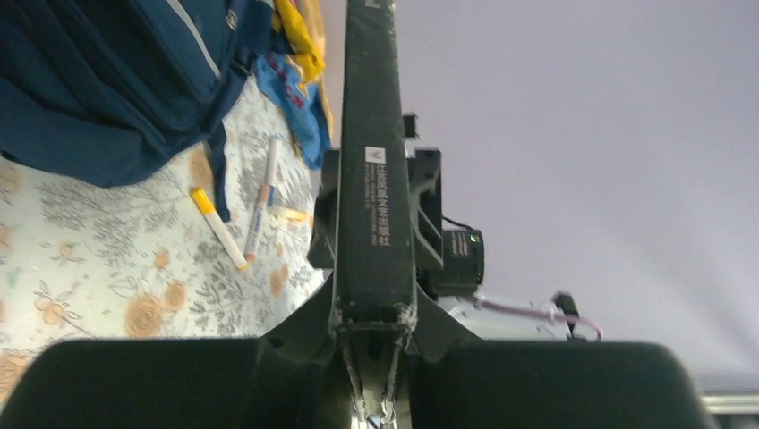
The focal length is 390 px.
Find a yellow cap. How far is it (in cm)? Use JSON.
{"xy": [201, 198], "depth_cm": 40.2}
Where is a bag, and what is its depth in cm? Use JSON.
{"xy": [124, 71], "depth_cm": 23.2}
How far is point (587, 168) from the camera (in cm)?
79.4
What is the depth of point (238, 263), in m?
0.470
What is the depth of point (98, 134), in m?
0.208
